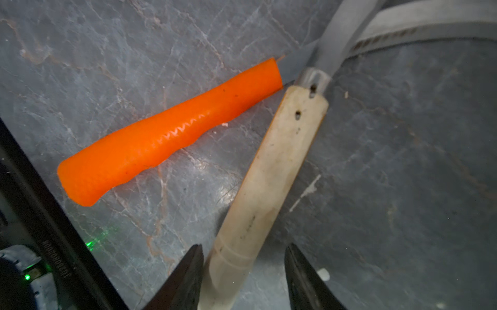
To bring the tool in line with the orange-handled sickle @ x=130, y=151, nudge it left.
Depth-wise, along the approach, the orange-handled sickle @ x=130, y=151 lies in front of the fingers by 2.8 centimetres.
